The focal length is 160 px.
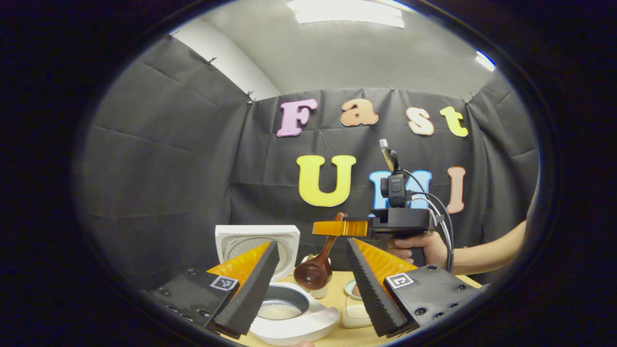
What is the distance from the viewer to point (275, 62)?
5.847 ft

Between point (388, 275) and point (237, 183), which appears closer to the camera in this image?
point (388, 275)

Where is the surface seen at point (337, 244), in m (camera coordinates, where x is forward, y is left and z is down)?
(0.771, -0.155, 0.445)

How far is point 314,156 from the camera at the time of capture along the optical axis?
3.075ft

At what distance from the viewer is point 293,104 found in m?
1.087

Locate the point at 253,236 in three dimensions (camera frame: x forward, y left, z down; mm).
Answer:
(373, 154, 195)

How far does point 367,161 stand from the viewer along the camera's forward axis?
2.770 feet

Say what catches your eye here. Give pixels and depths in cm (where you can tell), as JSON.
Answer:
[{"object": "wooden spoon", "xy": [315, 267]}, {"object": "table", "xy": [337, 289], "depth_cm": 54.7}, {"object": "rice cooker", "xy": [289, 313]}]

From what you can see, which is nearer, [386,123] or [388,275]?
[388,275]

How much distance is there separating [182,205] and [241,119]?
87.4 centimetres

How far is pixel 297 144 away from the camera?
99.2 cm

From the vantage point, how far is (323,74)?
79.43 inches

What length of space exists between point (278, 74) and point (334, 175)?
237.9 centimetres

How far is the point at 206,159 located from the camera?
81.2cm

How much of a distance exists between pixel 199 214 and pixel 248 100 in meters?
1.141

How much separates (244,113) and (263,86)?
4.559 feet

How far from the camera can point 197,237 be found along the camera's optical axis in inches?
26.27

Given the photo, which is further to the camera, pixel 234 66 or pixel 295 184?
pixel 234 66
